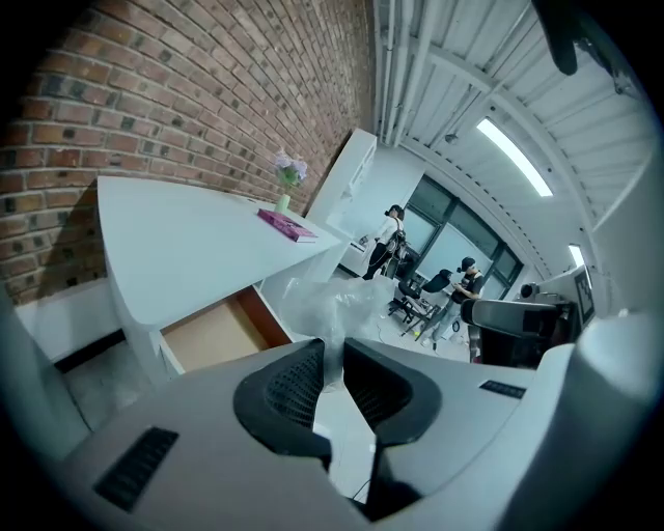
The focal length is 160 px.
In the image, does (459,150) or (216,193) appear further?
(459,150)

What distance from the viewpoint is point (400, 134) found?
2.13m

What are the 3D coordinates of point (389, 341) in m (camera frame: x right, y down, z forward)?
(0.683, 0.929, 1.710)

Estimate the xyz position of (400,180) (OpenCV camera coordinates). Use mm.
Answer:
(1404, -1728, 2852)

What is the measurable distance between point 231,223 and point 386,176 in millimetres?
3296

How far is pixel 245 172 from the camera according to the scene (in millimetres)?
802

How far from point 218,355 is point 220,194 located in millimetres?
737

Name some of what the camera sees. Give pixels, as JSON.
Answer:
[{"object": "brick wall", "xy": [177, 94]}]

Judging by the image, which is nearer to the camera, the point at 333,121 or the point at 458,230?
the point at 333,121

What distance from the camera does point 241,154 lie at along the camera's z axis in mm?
687

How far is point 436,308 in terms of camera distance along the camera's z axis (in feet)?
6.08

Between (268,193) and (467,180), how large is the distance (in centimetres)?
387.6

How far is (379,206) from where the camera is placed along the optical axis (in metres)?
3.04

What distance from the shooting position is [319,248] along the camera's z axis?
0.71 meters

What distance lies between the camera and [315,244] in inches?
29.54

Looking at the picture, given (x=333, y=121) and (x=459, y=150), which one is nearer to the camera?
(x=333, y=121)

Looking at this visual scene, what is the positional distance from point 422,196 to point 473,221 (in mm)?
1442

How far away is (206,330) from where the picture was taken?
36.1 centimetres
